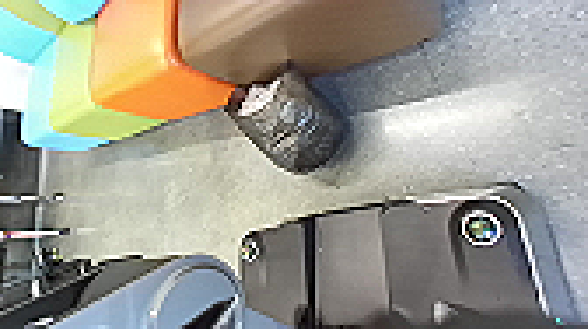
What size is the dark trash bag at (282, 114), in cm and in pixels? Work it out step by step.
True span ≈ 32.2 cm
Opposite edges: (253, 85), (327, 159)
Span in pixels = √((327 − 253)² + (159 − 85)²) = 105 px
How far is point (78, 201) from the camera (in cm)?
251.1
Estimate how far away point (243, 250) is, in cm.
83.5
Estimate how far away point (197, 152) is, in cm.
152.1
